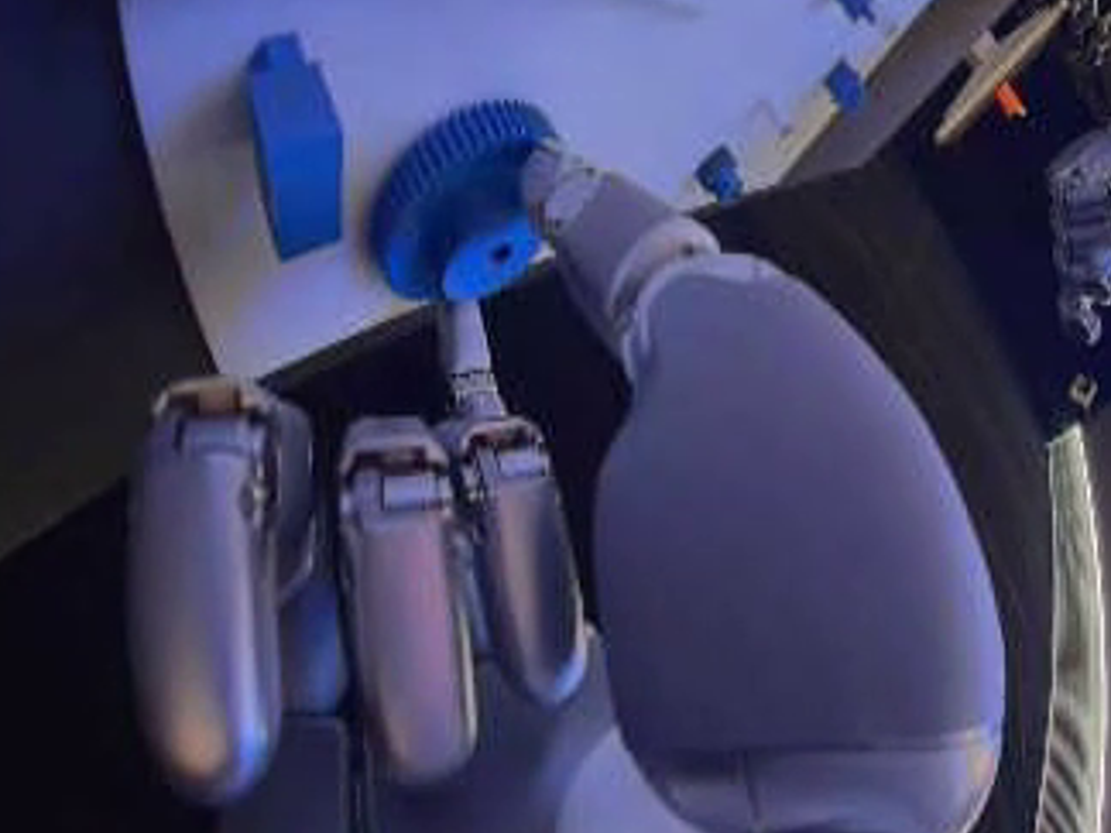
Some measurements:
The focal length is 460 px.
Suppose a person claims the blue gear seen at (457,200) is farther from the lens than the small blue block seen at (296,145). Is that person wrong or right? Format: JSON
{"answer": "right"}
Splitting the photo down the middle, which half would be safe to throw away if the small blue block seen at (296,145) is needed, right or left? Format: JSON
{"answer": "right"}
